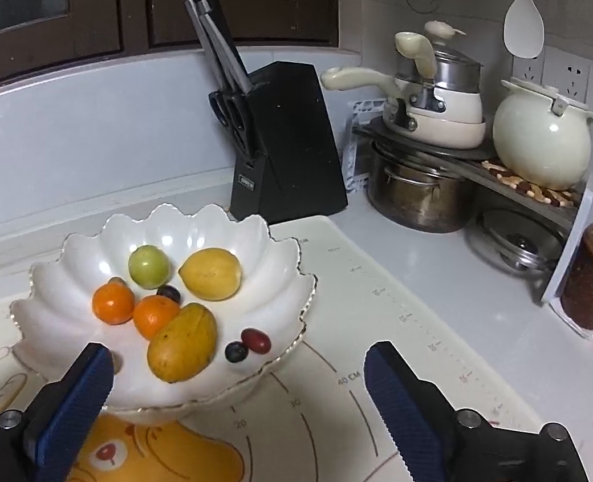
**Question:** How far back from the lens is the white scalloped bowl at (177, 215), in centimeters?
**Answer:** I'd say 41.2 centimeters.

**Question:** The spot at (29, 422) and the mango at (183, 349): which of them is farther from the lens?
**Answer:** Probably the mango at (183, 349).

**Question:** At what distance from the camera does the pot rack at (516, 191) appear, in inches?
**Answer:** The depth is 14.9 inches.

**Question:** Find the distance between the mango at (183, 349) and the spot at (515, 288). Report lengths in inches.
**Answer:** Around 17.3 inches.

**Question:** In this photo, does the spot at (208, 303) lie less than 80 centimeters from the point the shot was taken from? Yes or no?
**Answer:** yes

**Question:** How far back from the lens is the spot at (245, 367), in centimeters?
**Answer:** Roughly 28.6 centimeters.

